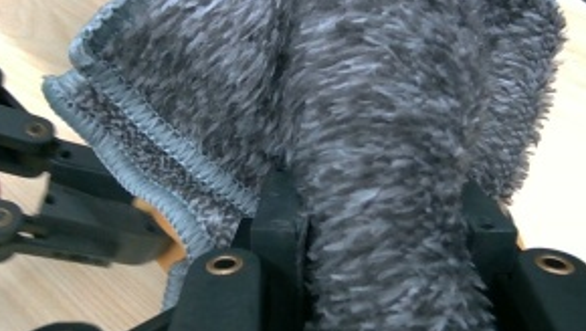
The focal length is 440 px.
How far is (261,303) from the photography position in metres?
0.062

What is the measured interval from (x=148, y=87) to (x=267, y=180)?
0.036 metres

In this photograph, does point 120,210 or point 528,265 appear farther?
point 120,210

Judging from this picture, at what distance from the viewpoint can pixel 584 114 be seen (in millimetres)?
252

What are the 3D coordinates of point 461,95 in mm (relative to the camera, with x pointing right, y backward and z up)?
(34, -85, 14)

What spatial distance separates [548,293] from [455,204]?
0.022 metres

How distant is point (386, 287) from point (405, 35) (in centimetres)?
4.8

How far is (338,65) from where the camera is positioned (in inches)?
3.30

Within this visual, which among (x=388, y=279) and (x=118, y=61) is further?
(x=118, y=61)

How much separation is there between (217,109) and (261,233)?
3.6 cm

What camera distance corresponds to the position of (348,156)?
0.257ft

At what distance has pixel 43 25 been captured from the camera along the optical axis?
32.4 cm

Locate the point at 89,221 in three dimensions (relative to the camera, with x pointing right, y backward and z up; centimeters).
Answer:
(-6.1, -13.7, -1.7)

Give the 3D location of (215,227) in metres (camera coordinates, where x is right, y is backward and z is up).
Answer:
(-0.018, -0.102, -0.014)

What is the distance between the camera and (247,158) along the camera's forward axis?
99 millimetres

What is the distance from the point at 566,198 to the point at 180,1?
220 millimetres

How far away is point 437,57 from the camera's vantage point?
0.085 m

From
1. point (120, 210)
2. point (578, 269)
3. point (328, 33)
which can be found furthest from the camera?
point (120, 210)

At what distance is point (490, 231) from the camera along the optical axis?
0.237 feet

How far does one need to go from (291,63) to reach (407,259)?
1.76 inches

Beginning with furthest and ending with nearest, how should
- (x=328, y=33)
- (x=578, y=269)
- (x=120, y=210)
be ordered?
(x=120, y=210) > (x=328, y=33) > (x=578, y=269)

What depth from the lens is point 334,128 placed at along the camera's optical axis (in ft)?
0.264

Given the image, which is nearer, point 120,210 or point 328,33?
point 328,33
